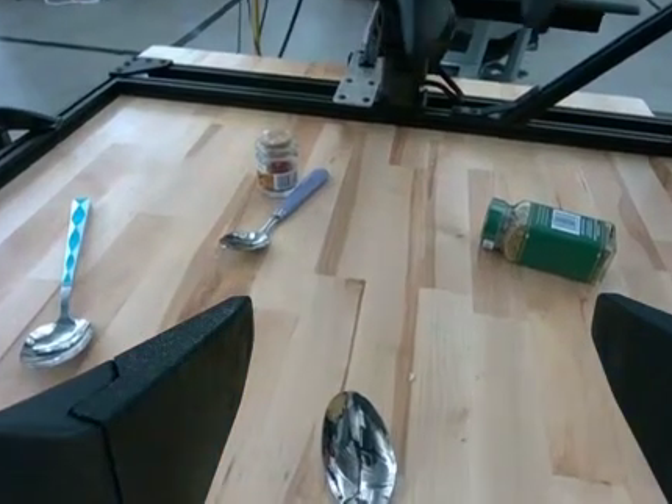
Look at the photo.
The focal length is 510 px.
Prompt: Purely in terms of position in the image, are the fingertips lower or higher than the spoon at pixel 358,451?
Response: higher

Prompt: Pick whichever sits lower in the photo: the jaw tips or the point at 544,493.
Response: the point at 544,493

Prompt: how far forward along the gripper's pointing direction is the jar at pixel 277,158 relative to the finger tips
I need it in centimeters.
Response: approx. 37.6 cm

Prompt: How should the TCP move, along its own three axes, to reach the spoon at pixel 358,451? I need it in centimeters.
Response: left by 2.1 cm / down by 15.5 cm / forward by 12.3 cm

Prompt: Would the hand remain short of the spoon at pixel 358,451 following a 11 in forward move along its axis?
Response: no

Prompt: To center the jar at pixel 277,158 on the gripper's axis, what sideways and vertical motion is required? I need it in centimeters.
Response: left by 10.7 cm / down by 4.8 cm

